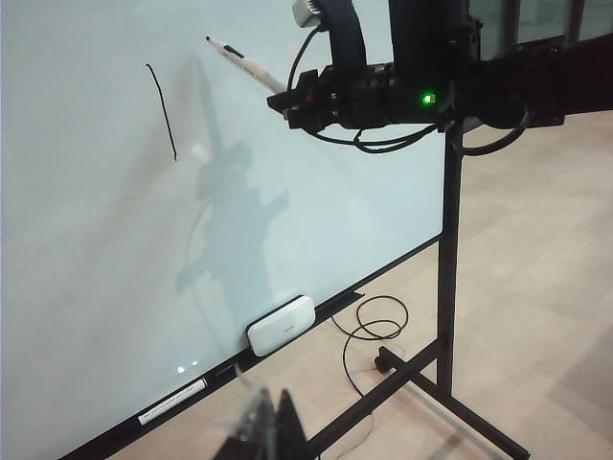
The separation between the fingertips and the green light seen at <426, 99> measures 33.6 centimetres.
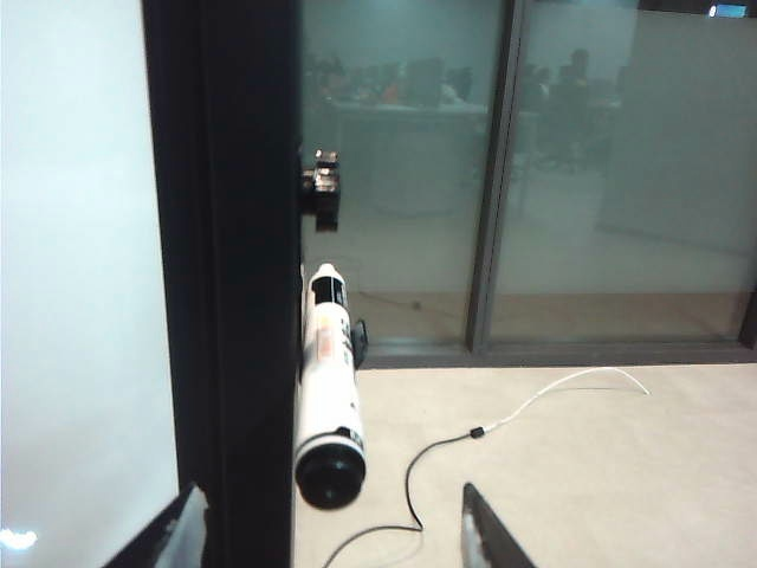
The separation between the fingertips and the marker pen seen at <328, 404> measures 3.3 centimetres.
